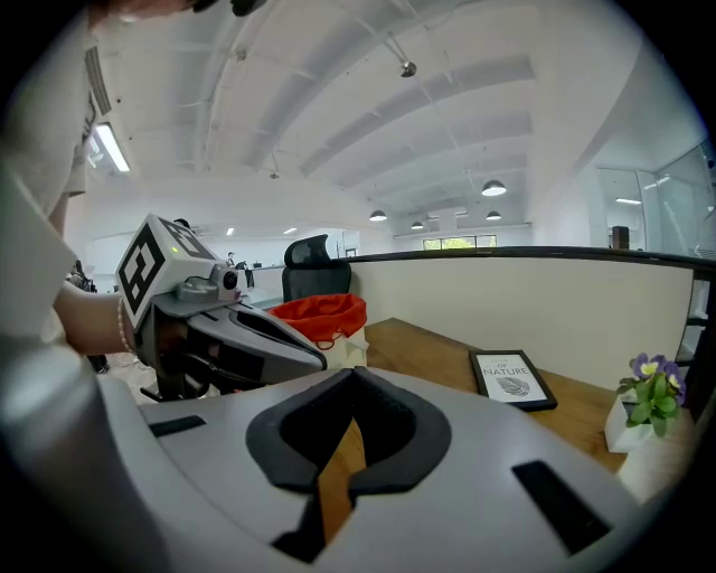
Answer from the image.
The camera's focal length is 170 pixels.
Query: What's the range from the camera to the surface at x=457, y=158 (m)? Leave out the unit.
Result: 3.17
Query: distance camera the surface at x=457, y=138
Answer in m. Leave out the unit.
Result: 2.56
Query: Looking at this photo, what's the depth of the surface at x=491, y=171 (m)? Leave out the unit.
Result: 3.29
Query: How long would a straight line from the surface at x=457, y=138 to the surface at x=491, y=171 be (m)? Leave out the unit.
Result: 1.68
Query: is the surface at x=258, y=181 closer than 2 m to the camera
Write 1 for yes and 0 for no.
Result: 0
